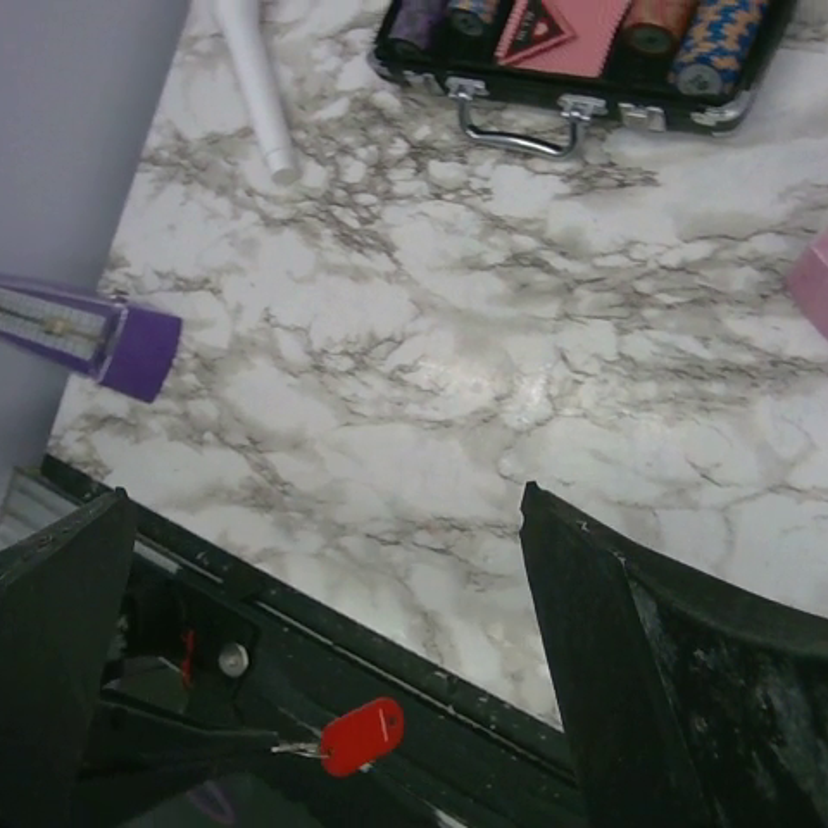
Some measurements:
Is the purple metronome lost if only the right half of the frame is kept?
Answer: yes
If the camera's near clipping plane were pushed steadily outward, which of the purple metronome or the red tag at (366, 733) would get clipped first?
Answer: the red tag
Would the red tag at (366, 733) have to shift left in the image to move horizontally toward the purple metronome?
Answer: yes
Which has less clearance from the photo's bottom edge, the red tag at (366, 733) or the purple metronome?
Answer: the red tag
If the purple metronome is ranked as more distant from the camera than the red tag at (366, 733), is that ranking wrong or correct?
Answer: correct
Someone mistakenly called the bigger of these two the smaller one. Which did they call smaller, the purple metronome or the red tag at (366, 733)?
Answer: the purple metronome
